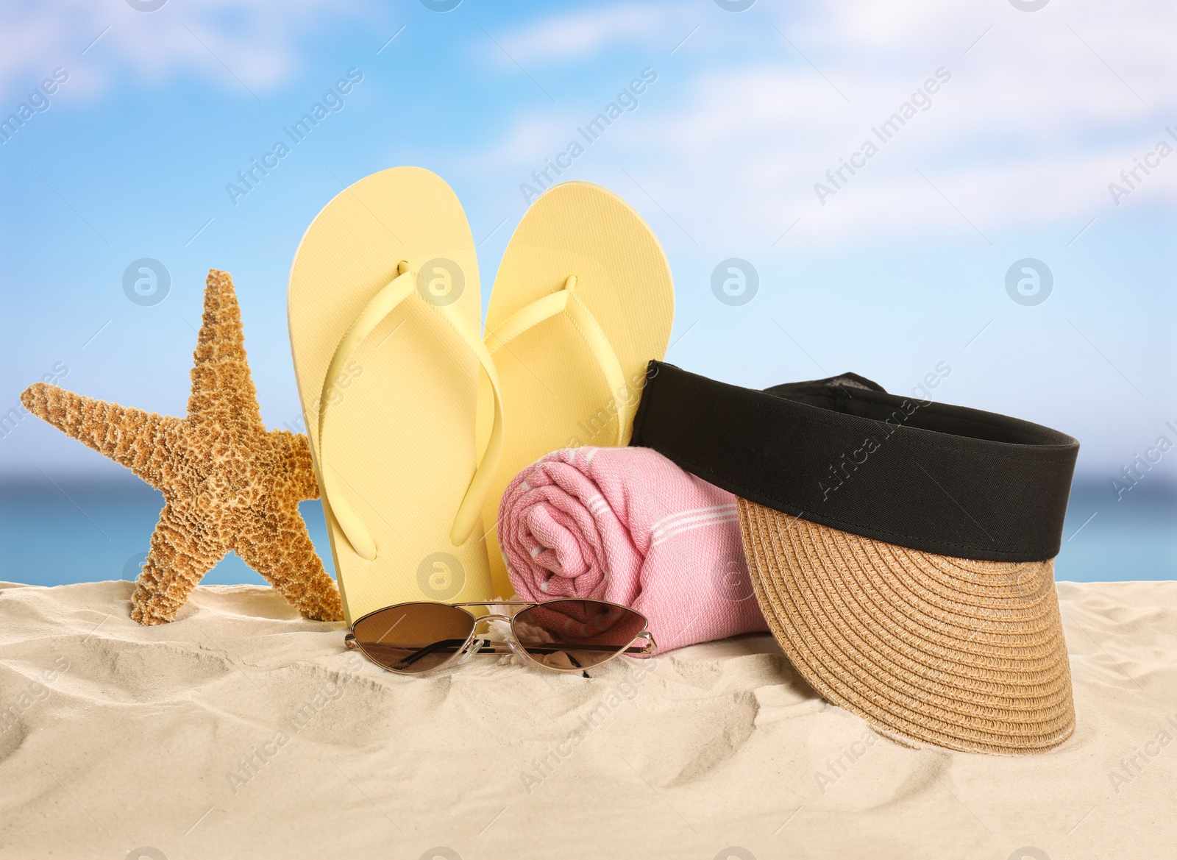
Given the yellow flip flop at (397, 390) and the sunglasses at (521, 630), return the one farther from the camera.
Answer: the yellow flip flop
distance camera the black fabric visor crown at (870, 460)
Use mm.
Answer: 514mm
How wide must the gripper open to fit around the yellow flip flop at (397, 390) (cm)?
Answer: 10.6cm
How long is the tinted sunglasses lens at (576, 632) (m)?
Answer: 0.061m
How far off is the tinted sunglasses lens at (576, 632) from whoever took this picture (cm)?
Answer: 54.5cm
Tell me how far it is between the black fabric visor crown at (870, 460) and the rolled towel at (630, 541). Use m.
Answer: 0.124m
